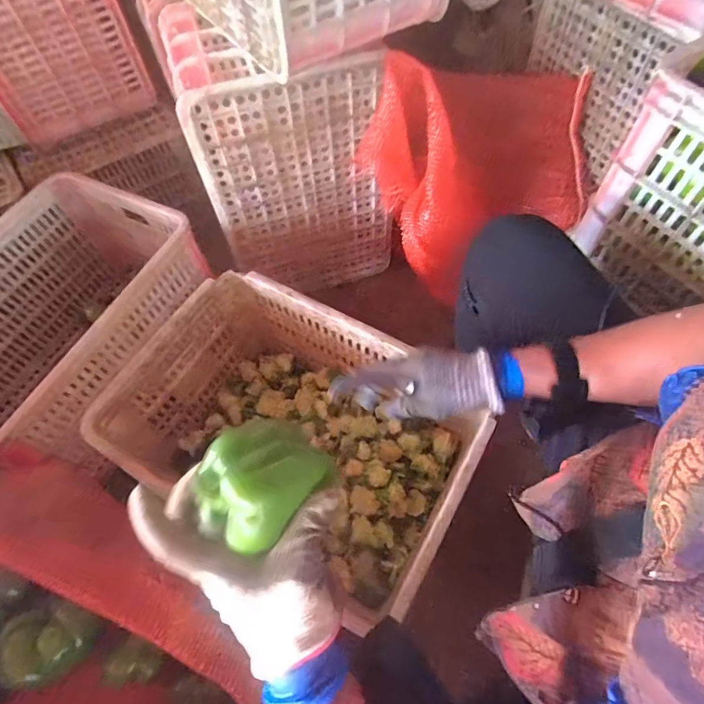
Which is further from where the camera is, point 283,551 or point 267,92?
point 267,92

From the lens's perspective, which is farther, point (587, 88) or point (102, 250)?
point (102, 250)

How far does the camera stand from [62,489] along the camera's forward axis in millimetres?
572

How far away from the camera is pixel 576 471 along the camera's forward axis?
432 millimetres

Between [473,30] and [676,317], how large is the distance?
99.8 centimetres

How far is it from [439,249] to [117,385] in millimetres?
568

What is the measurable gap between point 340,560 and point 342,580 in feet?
0.094

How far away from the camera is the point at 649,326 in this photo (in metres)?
0.397

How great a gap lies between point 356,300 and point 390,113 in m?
0.490

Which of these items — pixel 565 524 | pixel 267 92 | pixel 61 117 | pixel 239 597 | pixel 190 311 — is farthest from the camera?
pixel 61 117

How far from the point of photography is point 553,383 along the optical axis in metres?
0.411

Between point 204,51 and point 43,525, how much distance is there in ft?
2.361

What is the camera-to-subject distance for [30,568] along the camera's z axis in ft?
1.516

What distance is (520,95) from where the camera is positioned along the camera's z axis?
2.662 feet

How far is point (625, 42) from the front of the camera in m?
0.693

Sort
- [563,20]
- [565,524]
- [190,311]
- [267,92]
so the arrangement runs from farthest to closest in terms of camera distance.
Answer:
[563,20], [190,311], [267,92], [565,524]

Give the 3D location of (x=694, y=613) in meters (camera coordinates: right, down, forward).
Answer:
(0.170, 0.130, 0.214)

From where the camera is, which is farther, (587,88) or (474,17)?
(474,17)

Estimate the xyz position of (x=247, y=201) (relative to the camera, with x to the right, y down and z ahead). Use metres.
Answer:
(-0.188, -0.271, 0.777)

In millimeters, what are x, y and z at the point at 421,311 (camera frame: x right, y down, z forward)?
(181, -107, 1131)

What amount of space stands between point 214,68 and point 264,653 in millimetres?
742

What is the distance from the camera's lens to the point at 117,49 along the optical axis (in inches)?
33.78

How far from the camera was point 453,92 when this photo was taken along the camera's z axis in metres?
0.808
